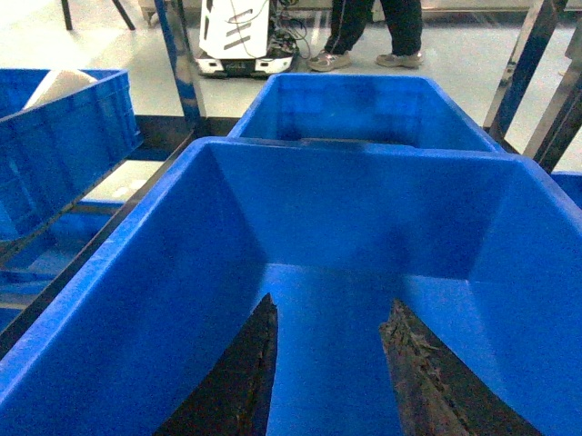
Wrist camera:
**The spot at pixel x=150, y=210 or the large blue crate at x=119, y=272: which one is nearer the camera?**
The large blue crate at x=119, y=272

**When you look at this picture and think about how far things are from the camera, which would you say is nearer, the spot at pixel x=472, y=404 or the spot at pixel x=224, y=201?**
The spot at pixel x=472, y=404

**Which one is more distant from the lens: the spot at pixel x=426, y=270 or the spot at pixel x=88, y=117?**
The spot at pixel x=88, y=117

